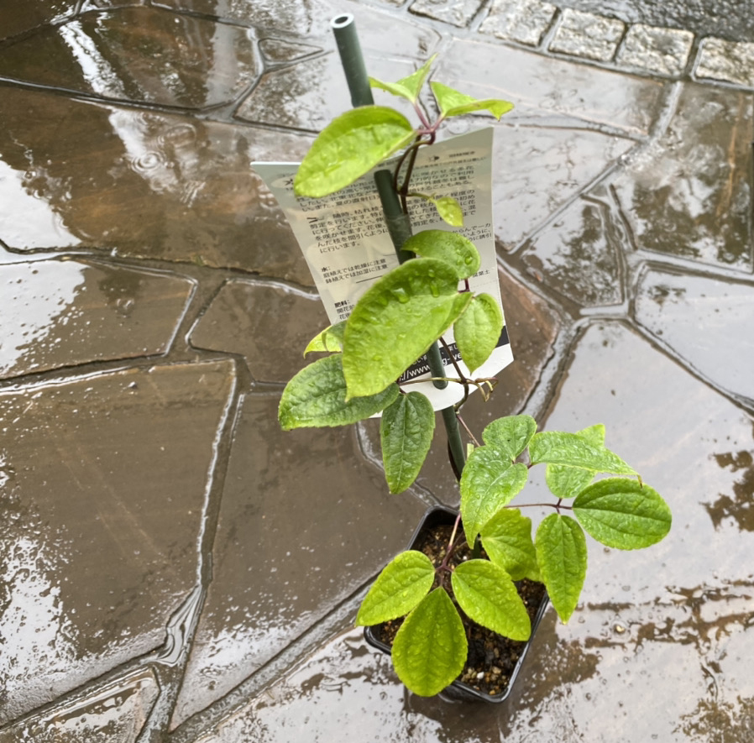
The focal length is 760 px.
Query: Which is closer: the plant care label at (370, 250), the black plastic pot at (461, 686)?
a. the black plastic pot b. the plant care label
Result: b
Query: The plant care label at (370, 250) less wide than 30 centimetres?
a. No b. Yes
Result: b
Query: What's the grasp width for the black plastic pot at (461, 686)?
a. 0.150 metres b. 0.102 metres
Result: b
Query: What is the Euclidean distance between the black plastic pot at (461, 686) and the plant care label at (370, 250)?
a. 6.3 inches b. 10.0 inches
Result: b
